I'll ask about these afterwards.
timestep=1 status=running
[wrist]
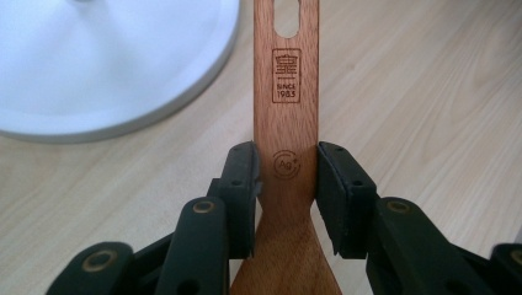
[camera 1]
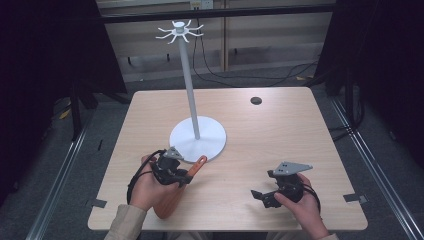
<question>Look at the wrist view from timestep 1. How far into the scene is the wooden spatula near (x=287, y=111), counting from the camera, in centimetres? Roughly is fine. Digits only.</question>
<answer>10</answer>
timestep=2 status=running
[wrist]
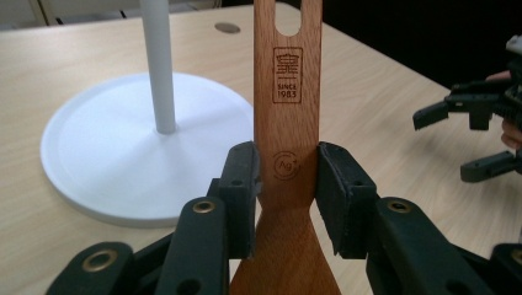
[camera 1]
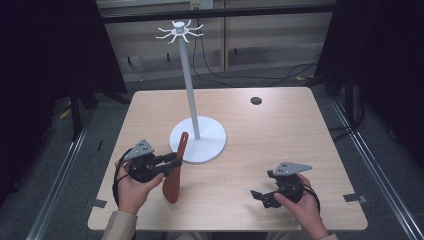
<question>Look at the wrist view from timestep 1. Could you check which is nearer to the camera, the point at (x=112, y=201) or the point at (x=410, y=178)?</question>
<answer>point at (x=112, y=201)</answer>
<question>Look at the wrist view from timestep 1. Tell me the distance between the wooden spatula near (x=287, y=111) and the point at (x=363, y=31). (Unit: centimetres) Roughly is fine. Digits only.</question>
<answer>15</answer>
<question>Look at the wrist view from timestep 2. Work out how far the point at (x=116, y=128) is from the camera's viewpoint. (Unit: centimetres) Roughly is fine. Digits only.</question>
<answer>26</answer>
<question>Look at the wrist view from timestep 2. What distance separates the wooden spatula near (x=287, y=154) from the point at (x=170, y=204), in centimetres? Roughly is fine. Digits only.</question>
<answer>15</answer>
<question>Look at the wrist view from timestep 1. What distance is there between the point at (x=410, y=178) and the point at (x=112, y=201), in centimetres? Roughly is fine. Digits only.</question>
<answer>18</answer>
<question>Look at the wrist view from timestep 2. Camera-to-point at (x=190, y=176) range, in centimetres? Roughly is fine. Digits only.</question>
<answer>24</answer>
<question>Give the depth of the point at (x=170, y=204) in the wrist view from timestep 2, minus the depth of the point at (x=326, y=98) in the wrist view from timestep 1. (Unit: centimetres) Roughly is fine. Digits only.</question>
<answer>3</answer>
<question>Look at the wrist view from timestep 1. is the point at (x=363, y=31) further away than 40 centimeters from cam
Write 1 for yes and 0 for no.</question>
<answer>0</answer>
